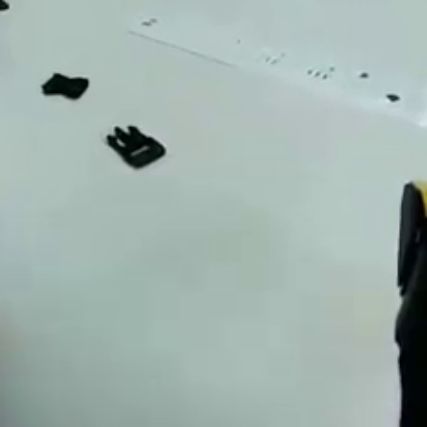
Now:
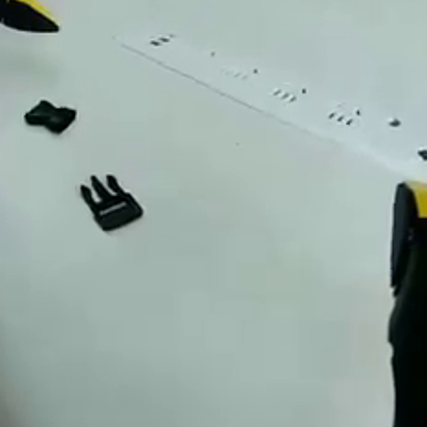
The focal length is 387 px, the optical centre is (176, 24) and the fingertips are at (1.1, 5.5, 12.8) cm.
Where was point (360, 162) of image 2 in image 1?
[339, 104]
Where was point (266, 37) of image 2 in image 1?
[245, 16]
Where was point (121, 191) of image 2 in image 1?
[144, 137]
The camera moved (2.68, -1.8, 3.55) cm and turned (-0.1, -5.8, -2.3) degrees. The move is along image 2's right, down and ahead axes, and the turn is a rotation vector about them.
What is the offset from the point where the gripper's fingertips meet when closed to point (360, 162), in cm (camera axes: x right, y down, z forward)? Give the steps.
Match in image 1: (339, 104)
Lens distortion: too large to triangulate
Estimated depth: about 18.4 cm
Right of the camera: about 10.0 cm
Down from the camera: about 7.5 cm
From the fingertips = (right, down, depth) - fingertips = (10.0, 7.5, 18.4) - (1.1, 5.5, 12.8) = (8.9, 2.0, 5.6) cm
Between the fingers? no
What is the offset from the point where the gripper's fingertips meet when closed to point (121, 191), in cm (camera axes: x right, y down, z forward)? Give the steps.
Match in image 1: (144, 137)
Lens distortion: large, but it has little effect on this depth
Without the rotation = (144, 137) rotated by (0.1, 5.8, 2.3) degrees = (179, 135)
Shift in x = 179 - 121 = 58 px
Pixels from centre = 179 - 176 = 3 px
Depth = (focal length * move right - pixels from centre * move ahead) / shift = (387 * 2.68 - 3 * 3.55) / 58 = (1037.16 - 10.65) / 58 = 1026.51 / 58 = 17.7 cm
Right of the camera: about -2.7 cm
Down from the camera: about 8.3 cm
From the fingertips = (right, down, depth) - fingertips = (-2.7, 8.3, 17.7) - (1.1, 5.5, 12.8) = (-3.8, 2.8, 4.9) cm
Between the fingers? no
